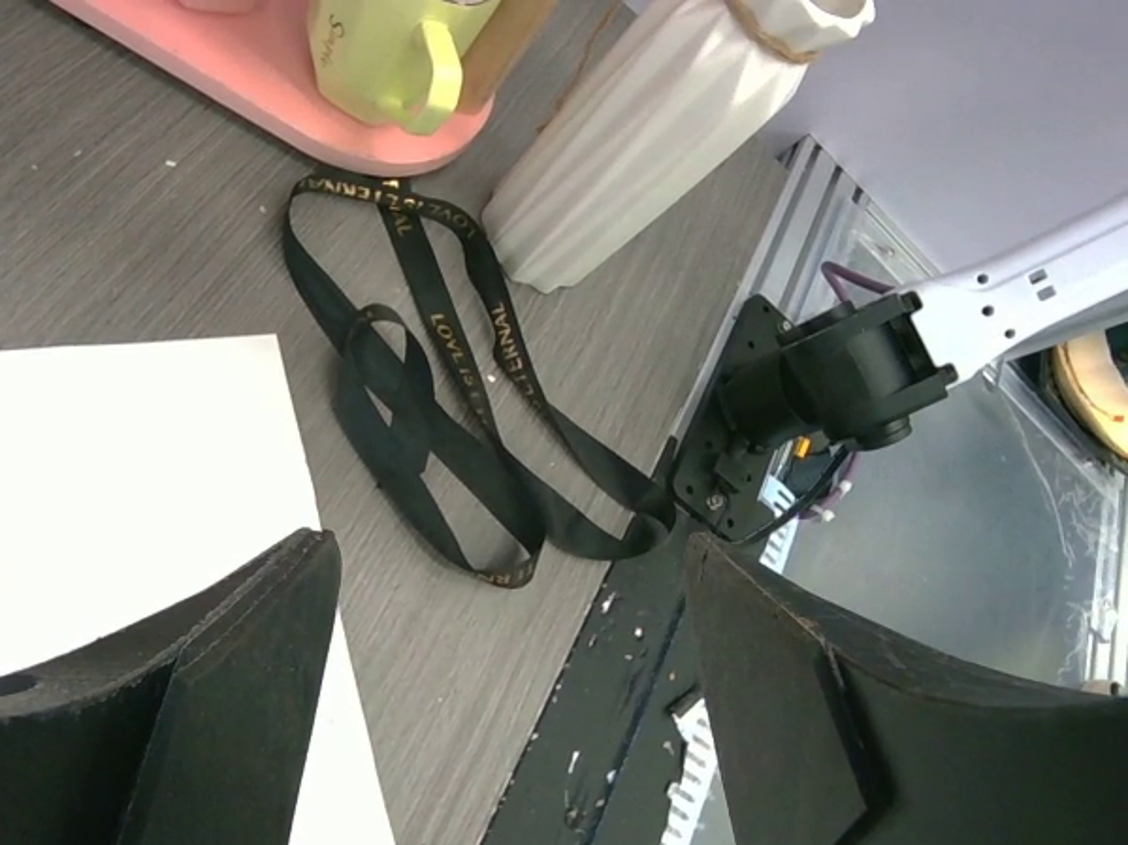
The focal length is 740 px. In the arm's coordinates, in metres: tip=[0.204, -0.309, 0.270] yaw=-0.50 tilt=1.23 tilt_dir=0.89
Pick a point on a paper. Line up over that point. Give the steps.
Paper: at (100, 480)
Spot straight below the gripper: (280, 633)
Gap right in the image ≈ -0.088 m
Gap up in the image ≈ 0.066 m
Image right, in the arm's axes = (cos(yaw), sin(yaw)) = (cos(-0.50), sin(-0.50)) = (0.878, -0.479)
Image up, in the arm's axes = (-sin(yaw), cos(yaw)) = (0.479, 0.878)
Move = gap right × image right + gap up × image up = -0.088 × (0.878, -0.479) + 0.066 × (0.479, 0.878) = (-0.046, 0.100) m
Goal = tip + move = (0.204, -0.309) + (-0.046, 0.100) = (0.158, -0.209) m
Length of the move = √((-0.046)² + 0.100²) = 0.110 m
Lined up before moving (within 0.02 m)? 0.110 ≥ 0.02, so no
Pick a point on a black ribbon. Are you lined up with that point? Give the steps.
Black ribbon: at (394, 446)
Spot straight below the gripper: (280, 633)
Gap right in the image ≈ 0.052 m
Gap up in the image ≈ 0.103 m
Image right, in the arm's axes = (cos(yaw), sin(yaw)) = (cos(-0.50), sin(-0.50)) = (0.878, -0.479)
Image up, in the arm's axes = (-sin(yaw), cos(yaw)) = (0.479, 0.878)
Move = gap right × image right + gap up × image up = 0.052 × (0.878, -0.479) + 0.103 × (0.479, 0.878) = (0.095, 0.066) m
Goal = tip + move = (0.204, -0.309) + (0.095, 0.066) = (0.299, -0.243) m
Length of the move = √(0.095² + 0.066²) = 0.116 m
Lined up (within 0.02 m)? 0.116 ≥ 0.02, so no
